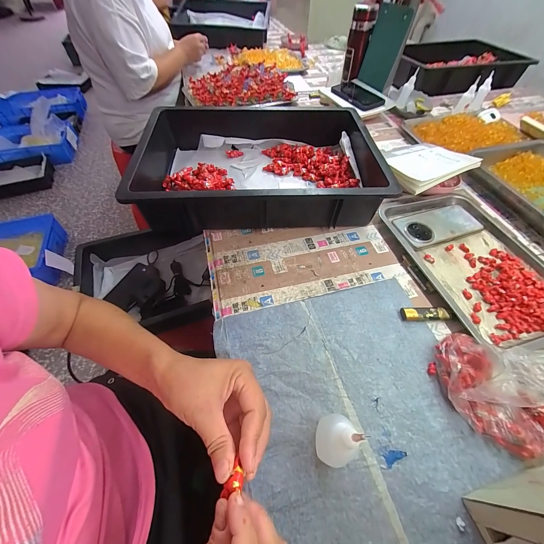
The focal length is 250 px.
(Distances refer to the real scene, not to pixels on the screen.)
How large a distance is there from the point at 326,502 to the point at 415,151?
0.645 metres

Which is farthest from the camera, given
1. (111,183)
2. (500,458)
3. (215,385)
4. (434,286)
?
(111,183)

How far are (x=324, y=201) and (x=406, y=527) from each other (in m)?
0.400

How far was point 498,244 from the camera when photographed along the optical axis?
0.452 metres

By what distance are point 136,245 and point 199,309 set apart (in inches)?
12.66

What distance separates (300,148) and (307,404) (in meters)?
0.531

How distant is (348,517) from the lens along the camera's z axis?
0.799 ft

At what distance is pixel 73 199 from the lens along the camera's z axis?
1.622 meters

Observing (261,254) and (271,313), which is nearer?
(271,313)

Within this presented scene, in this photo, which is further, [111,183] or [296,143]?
[111,183]

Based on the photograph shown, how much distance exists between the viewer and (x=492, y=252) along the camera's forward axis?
1.454ft

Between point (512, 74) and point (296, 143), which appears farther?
point (512, 74)

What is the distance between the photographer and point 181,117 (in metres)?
0.568

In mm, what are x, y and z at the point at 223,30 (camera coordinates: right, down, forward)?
(-278, -1394, 1432)

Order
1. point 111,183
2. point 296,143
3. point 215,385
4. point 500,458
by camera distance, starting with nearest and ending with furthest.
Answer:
point 215,385 → point 500,458 → point 296,143 → point 111,183

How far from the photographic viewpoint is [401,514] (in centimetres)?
24.6

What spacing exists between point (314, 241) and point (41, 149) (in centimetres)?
226.4

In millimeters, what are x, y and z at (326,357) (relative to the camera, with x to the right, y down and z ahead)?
(74, 115, 334)

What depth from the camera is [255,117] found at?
577 mm

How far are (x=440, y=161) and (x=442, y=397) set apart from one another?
481mm

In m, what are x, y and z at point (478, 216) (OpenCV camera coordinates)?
(0.415, -0.112, 0.499)

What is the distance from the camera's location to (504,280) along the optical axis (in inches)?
15.78

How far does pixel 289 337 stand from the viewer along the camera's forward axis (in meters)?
0.348
